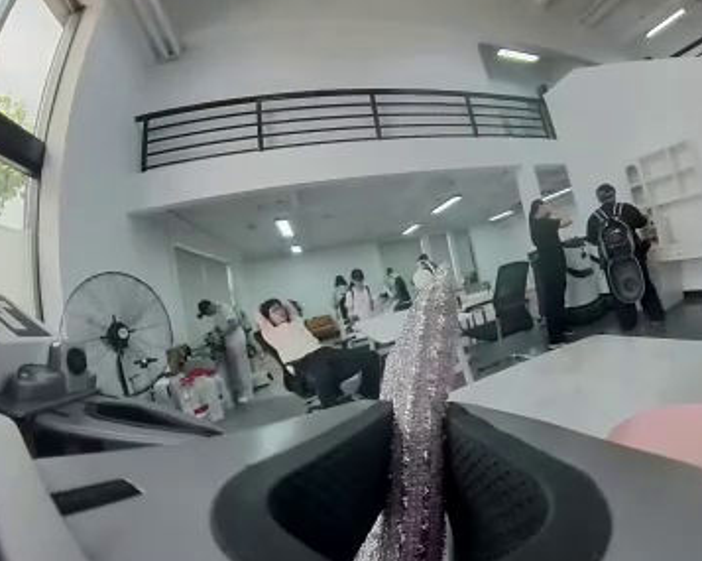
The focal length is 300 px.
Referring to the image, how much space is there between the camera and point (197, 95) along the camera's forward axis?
133.48 inches

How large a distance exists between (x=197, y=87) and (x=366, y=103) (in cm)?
225.1

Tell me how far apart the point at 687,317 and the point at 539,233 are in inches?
72.95

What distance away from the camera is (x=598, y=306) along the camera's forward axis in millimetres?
2859

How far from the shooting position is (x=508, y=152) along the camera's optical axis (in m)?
3.777

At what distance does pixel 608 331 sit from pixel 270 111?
474.7 cm

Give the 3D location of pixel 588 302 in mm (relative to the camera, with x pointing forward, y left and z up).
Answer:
(2896, -2849, -316)

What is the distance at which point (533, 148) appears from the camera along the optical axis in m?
3.828

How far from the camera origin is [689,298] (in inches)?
83.98

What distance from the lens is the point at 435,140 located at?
3.668 meters

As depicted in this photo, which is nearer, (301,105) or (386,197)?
(301,105)

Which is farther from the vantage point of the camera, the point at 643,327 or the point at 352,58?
the point at 352,58

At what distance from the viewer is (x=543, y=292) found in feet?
9.310

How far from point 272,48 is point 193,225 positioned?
2820mm

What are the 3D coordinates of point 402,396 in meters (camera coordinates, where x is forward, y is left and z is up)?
(0.102, -0.017, -0.041)

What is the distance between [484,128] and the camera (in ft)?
12.643

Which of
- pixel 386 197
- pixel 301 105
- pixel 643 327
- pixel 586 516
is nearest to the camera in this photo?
pixel 586 516

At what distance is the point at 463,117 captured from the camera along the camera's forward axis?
379.5 cm

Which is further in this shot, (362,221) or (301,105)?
(362,221)

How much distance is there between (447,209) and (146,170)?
442.8 centimetres

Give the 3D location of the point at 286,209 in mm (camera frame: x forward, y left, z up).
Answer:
(4470, 991, 1046)

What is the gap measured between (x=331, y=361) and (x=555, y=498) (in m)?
2.402

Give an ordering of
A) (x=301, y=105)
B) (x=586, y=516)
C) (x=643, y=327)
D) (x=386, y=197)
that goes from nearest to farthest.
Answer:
(x=586, y=516)
(x=643, y=327)
(x=301, y=105)
(x=386, y=197)
